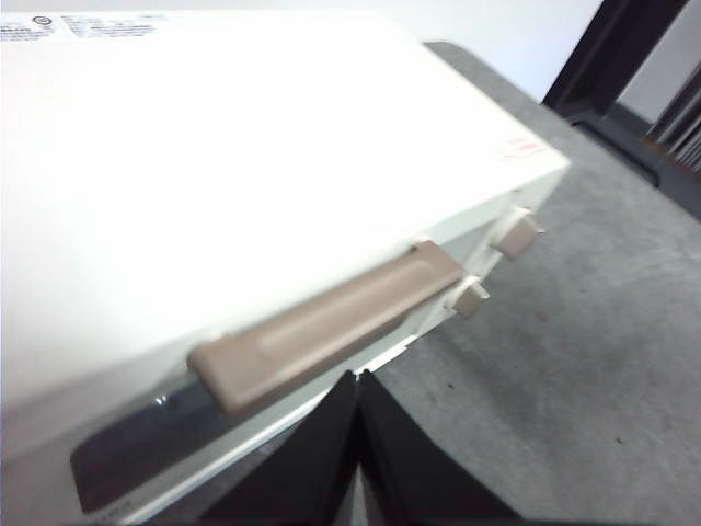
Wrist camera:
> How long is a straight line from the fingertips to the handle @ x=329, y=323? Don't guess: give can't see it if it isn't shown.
7.8 centimetres
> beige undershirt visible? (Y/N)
N
